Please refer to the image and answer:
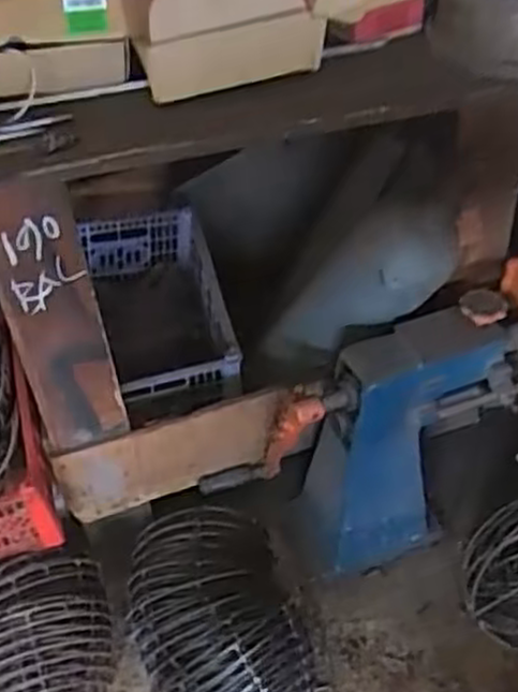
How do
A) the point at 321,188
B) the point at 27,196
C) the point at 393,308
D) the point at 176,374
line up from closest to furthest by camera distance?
the point at 27,196 < the point at 393,308 < the point at 176,374 < the point at 321,188

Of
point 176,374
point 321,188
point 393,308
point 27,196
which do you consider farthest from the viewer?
point 321,188

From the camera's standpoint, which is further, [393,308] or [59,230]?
[393,308]

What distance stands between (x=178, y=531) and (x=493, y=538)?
20.10 inches

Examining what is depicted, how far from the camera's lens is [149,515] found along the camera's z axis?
4.740 feet

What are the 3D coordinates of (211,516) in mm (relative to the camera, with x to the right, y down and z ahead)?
(-79, 283, 1364)

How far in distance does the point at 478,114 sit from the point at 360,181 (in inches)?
19.24

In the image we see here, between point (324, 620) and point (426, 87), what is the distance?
838 mm

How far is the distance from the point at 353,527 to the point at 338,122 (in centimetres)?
67.5

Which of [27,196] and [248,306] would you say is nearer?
[27,196]

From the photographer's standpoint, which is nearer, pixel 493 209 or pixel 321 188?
pixel 493 209

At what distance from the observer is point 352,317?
1.25 m

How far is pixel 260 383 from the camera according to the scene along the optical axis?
138.4 centimetres

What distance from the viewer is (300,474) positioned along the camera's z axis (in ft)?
4.66

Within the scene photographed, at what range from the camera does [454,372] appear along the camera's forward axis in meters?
1.20

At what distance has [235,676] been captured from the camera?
1.16m

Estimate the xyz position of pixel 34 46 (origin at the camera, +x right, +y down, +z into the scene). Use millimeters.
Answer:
(-266, -354, 990)

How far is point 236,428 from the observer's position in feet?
4.39

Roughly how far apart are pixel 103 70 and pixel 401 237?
448 mm

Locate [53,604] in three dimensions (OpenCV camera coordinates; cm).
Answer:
(-31.4, 39.4, 123.8)

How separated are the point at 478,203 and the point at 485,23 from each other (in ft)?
0.89

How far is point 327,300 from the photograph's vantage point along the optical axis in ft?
4.04

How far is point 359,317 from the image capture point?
1247mm
